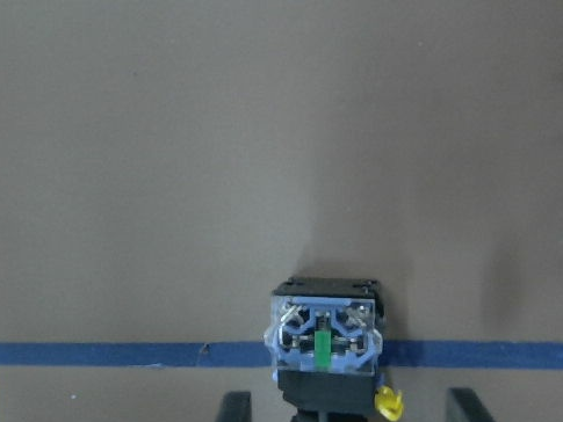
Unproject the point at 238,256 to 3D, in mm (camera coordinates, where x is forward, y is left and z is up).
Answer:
(197, 16, -17)

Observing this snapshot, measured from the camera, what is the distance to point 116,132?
20.2cm

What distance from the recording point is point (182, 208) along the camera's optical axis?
0.656 feet

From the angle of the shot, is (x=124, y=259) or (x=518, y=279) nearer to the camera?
(x=518, y=279)

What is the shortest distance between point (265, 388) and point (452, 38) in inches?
5.52

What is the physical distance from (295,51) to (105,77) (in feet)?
0.233

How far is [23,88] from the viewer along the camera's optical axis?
209 mm

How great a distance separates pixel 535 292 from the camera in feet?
0.575

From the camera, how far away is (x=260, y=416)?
203mm

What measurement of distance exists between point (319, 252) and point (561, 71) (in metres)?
0.098

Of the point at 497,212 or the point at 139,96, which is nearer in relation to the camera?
the point at 497,212

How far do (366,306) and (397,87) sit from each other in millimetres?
73

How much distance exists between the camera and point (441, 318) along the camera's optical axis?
184 mm

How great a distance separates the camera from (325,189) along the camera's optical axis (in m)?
0.188

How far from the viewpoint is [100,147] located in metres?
0.204

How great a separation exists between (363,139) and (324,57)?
0.101ft

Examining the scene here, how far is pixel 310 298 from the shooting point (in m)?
0.165

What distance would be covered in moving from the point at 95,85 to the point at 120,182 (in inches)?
1.44

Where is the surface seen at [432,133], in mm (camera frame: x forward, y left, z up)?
(177, -50, 26)

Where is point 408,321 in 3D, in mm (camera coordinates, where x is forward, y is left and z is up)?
(187, -44, -39)

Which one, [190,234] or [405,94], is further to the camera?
[190,234]
